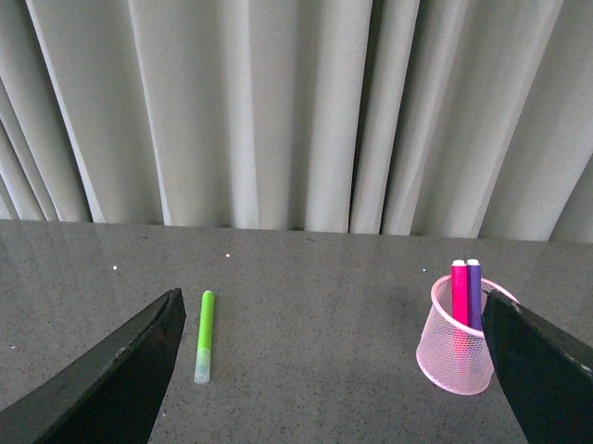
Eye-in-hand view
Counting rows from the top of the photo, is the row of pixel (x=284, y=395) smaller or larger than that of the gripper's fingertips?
The row number is larger for pixel (x=284, y=395).
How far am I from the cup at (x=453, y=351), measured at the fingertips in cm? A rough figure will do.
Looks like 33cm.
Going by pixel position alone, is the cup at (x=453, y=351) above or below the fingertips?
The cup at (x=453, y=351) appears below the fingertips in the picture.
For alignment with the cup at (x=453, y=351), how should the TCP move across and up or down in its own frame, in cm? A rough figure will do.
It's 15cm right and 23cm down.
